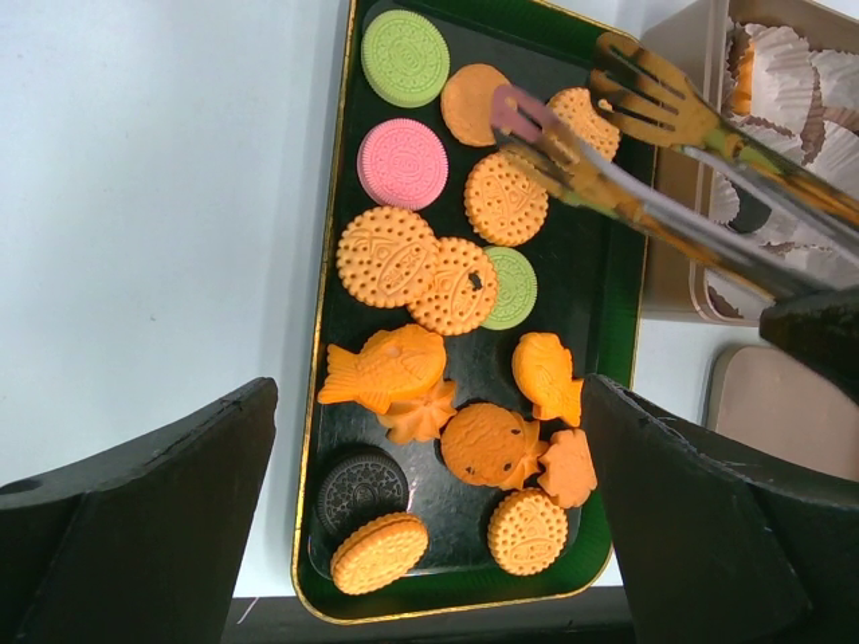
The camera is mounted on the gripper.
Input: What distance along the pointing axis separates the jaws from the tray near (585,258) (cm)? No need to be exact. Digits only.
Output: 14
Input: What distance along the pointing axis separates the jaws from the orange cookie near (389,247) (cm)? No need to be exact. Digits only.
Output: 10
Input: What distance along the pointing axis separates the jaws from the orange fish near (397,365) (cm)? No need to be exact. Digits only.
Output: 6
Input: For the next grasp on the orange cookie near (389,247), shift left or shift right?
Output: left
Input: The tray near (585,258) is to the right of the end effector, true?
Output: Yes
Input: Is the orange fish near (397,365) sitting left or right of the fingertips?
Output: left
